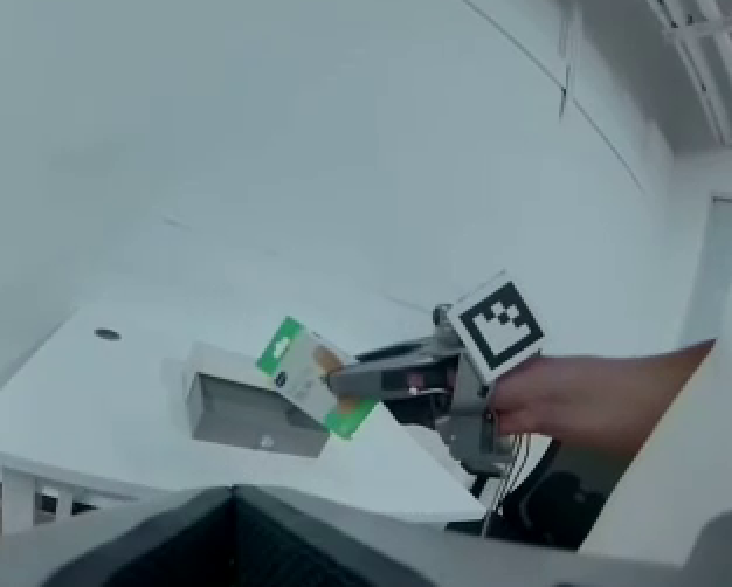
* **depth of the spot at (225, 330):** 0.884 m.
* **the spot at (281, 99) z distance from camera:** 0.847 m.
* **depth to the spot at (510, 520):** 1.281 m.
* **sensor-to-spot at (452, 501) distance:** 0.621 m.
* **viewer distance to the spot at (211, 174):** 0.796 m.
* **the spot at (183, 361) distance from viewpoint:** 0.696 m.
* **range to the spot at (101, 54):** 0.607 m.
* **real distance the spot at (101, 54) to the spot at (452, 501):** 1.243 m.
